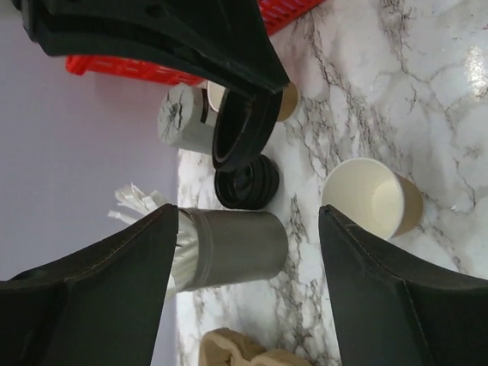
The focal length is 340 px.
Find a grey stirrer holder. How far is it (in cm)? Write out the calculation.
Location: (234, 245)
Edge pixels: (233, 211), (237, 282)
Size in pixels = √((237 - 233)² + (282 - 211)²) = 71 px
True size ≈ 9.7 cm
Distance from the camera = focal length × true size / size in pixels = 340 × 9.7 / 71 = 46.5 cm
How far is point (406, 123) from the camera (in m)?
0.390
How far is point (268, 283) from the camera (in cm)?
51.6
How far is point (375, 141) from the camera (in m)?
0.416
